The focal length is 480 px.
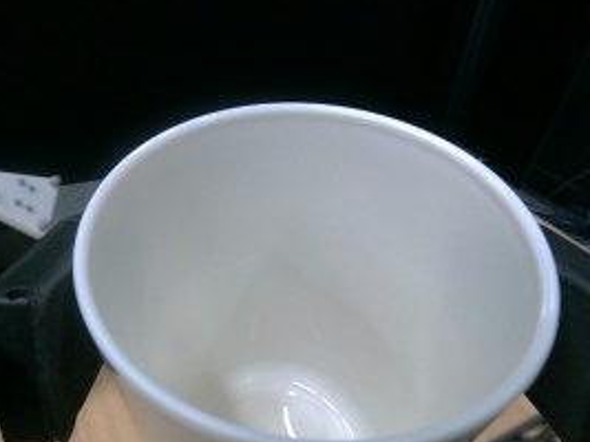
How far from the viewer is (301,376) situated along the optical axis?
14.5 cm

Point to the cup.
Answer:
(308, 283)

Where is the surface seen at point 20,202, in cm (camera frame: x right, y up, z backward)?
(-15.9, 1.1, -26.2)

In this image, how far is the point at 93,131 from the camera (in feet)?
2.128

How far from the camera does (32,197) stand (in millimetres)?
271

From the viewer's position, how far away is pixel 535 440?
1.039ft

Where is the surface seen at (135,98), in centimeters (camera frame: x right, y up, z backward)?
(-22.6, 17.5, -66.1)

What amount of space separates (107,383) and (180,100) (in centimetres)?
47.5

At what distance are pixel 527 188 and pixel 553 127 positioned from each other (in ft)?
0.675

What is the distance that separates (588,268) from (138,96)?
0.667m

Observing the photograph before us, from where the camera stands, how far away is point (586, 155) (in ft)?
4.758

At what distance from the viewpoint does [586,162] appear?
145.8cm

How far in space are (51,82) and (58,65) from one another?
2.5 centimetres

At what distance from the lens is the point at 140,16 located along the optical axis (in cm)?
60.5

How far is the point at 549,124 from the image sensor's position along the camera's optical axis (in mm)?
1443
